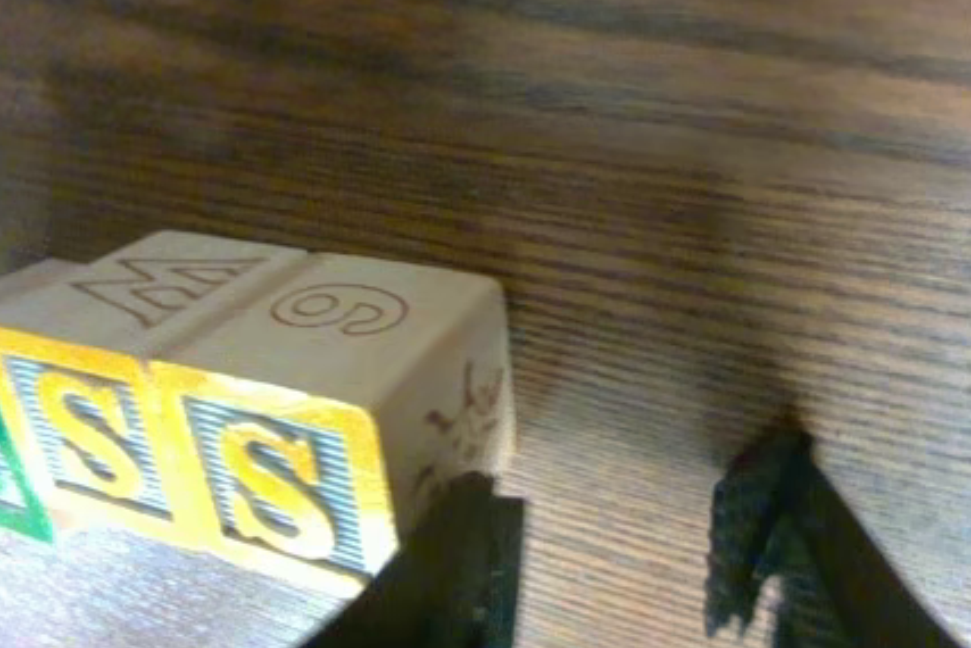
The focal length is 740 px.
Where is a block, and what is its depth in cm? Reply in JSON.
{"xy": [69, 337], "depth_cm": 8.4}
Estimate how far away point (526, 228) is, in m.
0.096
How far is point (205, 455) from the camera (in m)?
0.083
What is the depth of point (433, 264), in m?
0.103
